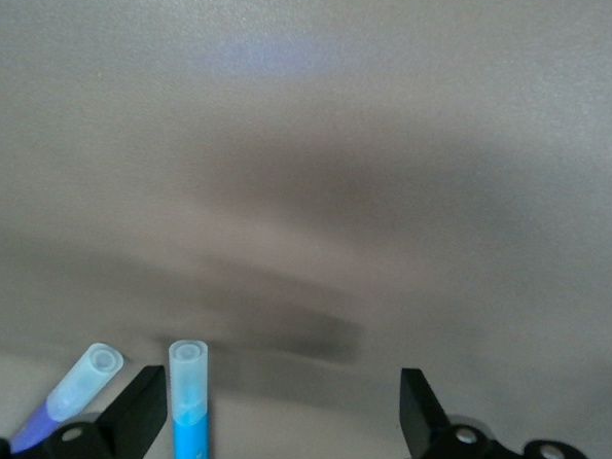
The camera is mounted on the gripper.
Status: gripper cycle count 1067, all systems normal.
At what distance from the camera does the spot at (498,112) appear in cm?
13.4 cm
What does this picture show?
Two capped markers lie on a plain greyish surface near the black fingers of a gripper.
Say whether the spot at (597,361) sits closer to the lens than the spot at (428,96) does. (yes/no)
No
how far the purple marker near (80,380) from the spot at (428,96)
In cm, please.
17.6 cm
Would you say the purple marker near (80,380) lies more than 7.3 cm from where the camera is? (yes/no)
Yes
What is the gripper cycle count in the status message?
1067 cycles
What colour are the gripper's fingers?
Black
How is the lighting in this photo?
The lighting is dim and uneven, with soft shadows across the surface.
